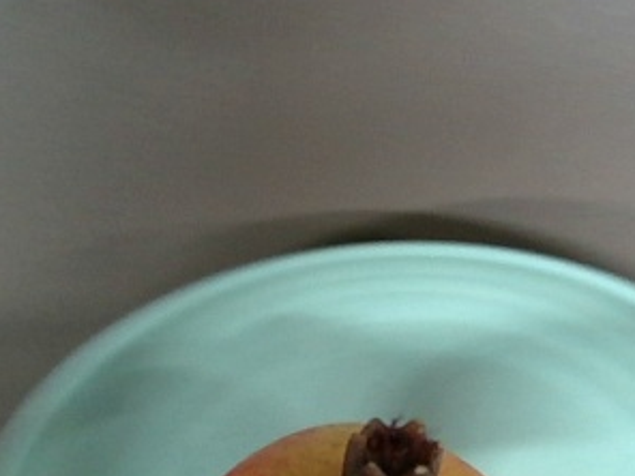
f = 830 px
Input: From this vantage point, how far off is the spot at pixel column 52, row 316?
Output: That's 215 mm.
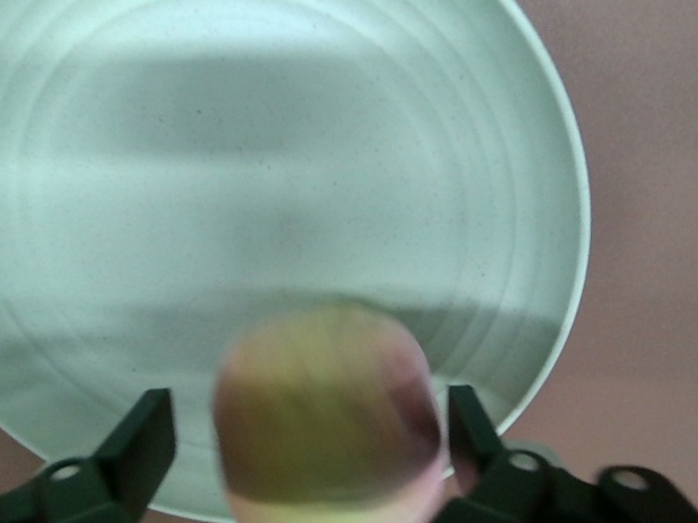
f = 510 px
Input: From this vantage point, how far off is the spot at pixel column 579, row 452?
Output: That's 201 mm.
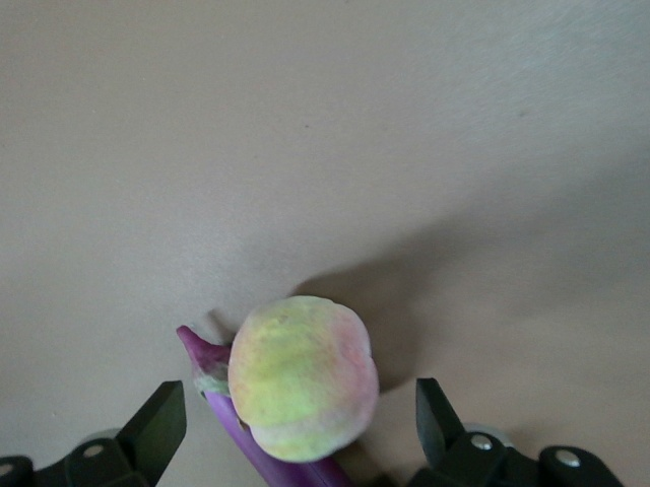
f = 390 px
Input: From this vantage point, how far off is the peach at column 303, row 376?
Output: That's 167 mm.
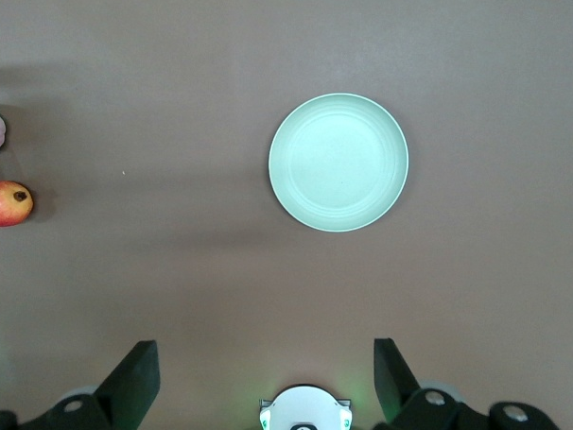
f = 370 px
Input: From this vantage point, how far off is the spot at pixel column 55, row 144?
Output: That's 626 mm.
